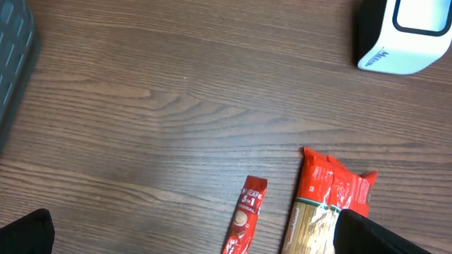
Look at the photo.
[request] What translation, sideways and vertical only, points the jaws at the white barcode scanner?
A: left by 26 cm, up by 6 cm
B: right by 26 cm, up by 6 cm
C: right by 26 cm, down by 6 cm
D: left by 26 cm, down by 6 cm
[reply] B
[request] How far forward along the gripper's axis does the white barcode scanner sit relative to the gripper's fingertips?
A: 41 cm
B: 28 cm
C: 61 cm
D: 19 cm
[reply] B
